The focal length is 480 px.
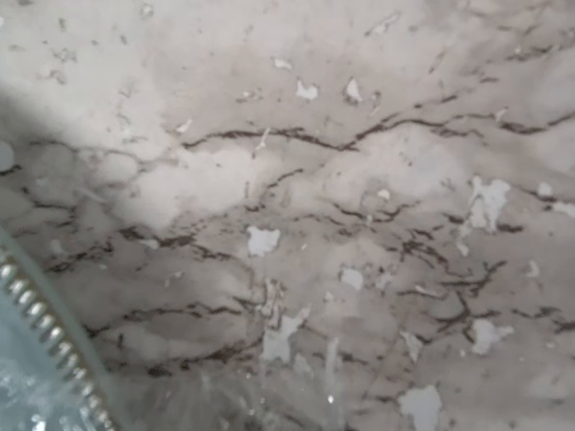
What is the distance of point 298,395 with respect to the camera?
10.1cm

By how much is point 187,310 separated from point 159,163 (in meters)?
0.030

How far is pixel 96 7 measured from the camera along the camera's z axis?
0.107 m

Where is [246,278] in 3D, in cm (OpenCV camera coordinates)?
(-0.8, 1.2, 10.3)

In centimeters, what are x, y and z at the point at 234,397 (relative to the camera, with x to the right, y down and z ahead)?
(-1.1, 3.5, 10.3)

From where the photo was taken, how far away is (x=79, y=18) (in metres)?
0.107

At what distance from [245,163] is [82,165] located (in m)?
0.036

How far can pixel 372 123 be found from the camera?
100mm

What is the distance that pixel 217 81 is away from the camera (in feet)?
0.340

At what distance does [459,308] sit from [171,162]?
0.221 ft

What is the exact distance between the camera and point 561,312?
0.096m

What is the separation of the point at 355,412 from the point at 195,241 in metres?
0.047

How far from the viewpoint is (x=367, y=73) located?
100 mm

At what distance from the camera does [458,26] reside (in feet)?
0.322

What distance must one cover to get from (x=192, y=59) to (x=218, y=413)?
0.071 metres

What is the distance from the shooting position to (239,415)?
0.336 ft

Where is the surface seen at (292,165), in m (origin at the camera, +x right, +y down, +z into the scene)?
(0.002, -0.010, 0.102)
